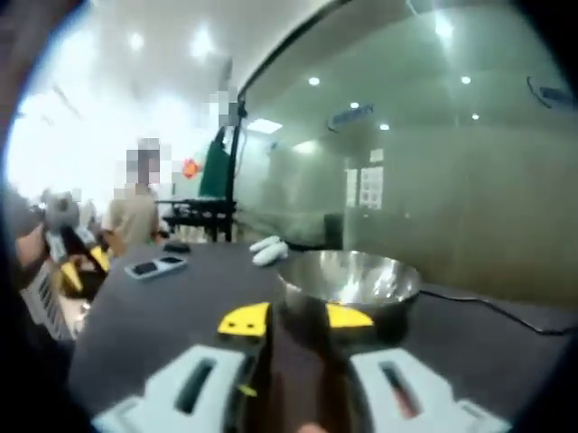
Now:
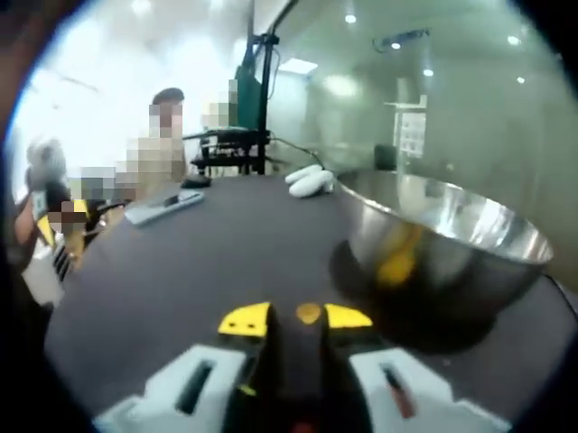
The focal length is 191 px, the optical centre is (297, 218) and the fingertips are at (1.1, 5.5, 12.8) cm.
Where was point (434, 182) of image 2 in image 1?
[349, 255]
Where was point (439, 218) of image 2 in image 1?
[348, 282]
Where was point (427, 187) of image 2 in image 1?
[343, 260]
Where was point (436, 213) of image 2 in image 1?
[346, 279]
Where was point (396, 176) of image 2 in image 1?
[321, 255]
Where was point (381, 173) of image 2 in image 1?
[311, 254]
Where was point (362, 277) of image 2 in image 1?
[304, 323]
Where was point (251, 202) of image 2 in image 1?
[224, 269]
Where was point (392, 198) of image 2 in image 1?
[316, 272]
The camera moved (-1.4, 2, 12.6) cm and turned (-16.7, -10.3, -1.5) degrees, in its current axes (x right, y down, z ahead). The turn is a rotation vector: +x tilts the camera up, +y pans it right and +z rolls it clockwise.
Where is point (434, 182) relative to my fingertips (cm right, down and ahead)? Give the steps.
In image 1: (349, 255)
Lens distortion: too large to triangulate
Estimated depth: about 19.0 cm
Right of the camera: about 17.2 cm
Down from the camera: about -4.4 cm
From the fingertips = (right, down, depth) - fingertips = (17.2, -4.4, 19.0) - (1.1, 5.5, 12.8) = (16.1, -9.9, 6.2) cm
Between the fingers? no
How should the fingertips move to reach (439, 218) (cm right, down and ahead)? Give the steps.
In image 1: (348, 282)
Lens distortion: too large to triangulate
Estimated depth: about 17.0 cm
Right of the camera: about 15.9 cm
Down from the camera: about 0.1 cm
From the fingertips = (right, down, depth) - fingertips = (15.9, 0.1, 17.0) - (1.1, 5.5, 12.8) = (14.8, -5.4, 4.2) cm
Between the fingers? no
